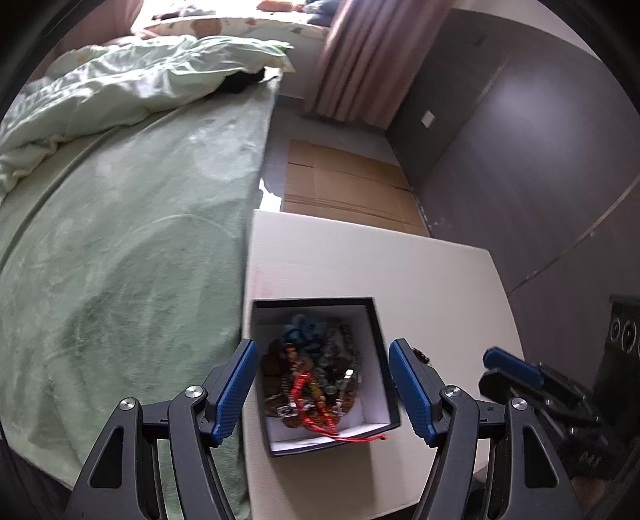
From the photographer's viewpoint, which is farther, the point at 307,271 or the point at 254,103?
the point at 254,103

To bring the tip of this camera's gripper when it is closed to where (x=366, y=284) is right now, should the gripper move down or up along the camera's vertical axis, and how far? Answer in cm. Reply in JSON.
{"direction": "up", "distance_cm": 2.8}

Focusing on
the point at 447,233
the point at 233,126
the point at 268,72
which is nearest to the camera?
the point at 233,126

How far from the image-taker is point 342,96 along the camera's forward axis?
1210mm

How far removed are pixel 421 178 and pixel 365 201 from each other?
0.39 metres

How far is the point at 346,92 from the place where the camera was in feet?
3.85

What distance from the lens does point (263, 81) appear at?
55.2cm

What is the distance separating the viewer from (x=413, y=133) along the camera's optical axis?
3.972 ft

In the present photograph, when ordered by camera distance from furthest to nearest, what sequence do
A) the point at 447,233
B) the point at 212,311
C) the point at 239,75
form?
the point at 447,233 > the point at 239,75 > the point at 212,311

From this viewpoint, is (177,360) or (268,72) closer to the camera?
(177,360)

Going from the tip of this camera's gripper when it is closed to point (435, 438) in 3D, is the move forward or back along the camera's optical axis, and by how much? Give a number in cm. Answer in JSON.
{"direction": "back", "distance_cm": 7.3}

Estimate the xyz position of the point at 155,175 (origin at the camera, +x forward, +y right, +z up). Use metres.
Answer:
(0.277, -0.243, 0.150)

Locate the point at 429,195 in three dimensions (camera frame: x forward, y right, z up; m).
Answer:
(1.105, 0.540, 0.413)

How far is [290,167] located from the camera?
1.06 m

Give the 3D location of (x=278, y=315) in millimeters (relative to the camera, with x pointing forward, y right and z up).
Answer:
(190, -34, -30)

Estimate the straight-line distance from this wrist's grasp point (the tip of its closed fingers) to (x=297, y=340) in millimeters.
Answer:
67

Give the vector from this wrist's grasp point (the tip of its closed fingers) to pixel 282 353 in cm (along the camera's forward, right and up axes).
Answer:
(5.6, -3.1, -2.4)

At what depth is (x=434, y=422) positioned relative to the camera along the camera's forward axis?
0.06m

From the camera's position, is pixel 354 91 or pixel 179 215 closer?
pixel 179 215

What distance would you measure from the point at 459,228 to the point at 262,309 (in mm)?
983

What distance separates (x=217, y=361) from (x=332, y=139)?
143.1 centimetres

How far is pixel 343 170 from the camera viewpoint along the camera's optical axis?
3.797 feet

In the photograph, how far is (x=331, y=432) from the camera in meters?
0.17

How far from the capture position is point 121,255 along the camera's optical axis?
20.7cm

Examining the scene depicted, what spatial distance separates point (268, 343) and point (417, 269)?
0.23m

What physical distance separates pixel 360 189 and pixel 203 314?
105.2cm

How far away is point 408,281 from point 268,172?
0.91 meters
